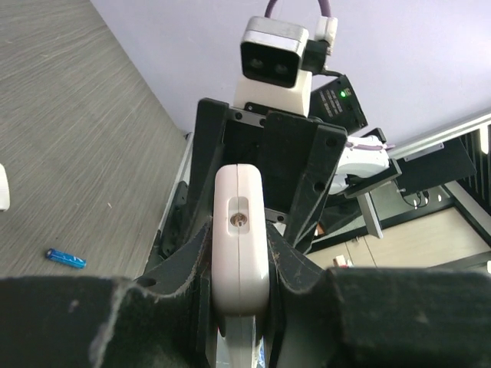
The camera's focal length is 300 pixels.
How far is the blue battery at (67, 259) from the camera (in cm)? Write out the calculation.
Physical size ~ 4.4 cm
Opposite edges: (46, 252), (85, 265)
Size in pixels = sqrt((85 - 46)**2 + (265 - 252)**2) = 41 px
Distance = focal length * physical size / size in pixels = 300 * 4.4 / 41 = 32.2 cm
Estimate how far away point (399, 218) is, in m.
4.67
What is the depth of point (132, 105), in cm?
58.2
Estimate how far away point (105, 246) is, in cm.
38.5
